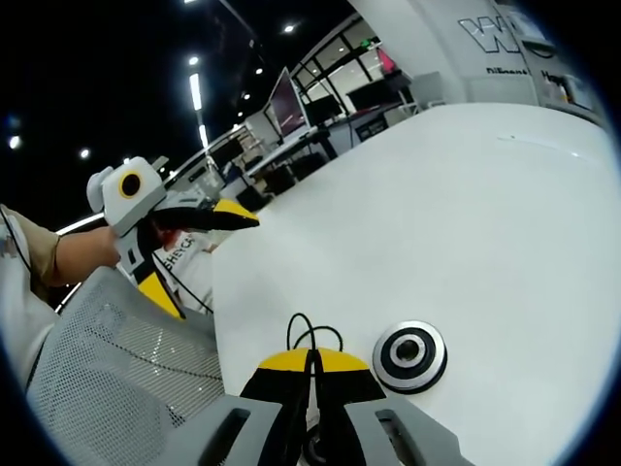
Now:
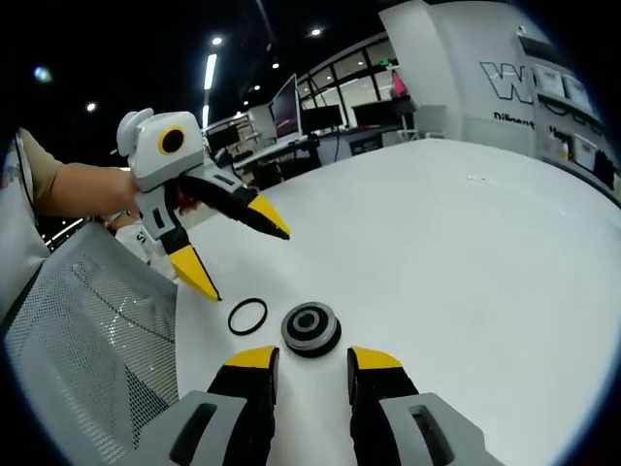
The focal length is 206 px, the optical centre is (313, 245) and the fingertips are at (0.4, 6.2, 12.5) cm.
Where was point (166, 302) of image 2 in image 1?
[205, 339]
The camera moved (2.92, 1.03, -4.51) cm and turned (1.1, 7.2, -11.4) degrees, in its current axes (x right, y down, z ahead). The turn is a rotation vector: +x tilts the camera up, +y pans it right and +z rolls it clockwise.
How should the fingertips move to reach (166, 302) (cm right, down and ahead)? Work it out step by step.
Match in image 1: (205, 339)
Lens distortion: large, but it mostly cancels out here
Without the rotation = (205, 339) rotated by (-1.1, -7.2, 11.4) degrees = (149, 324)
Disparity in y = 324 − 302 = 22 px
Pixels from centre = 324 − 245 = 79 px
Depth = (focal length × move down − pixels from centre × move ahead) ÷ disparity = (206 × 1.03 − 79 × (-4.51)) ÷ 22 = (212.18 − (-356.29)) ÷ 22 = 568.47 ÷ 22 = 25.8 cm
Right of the camera ≈ -23.4 cm
Down from the camera ≈ 9.0 cm
Offset = (right, down, depth) − fingertips = (-23.4, 9.0, 25.8) − (0.4, 6.2, 12.5) = (-23.8, 2.8, 13.3) cm
Between the fingers? no
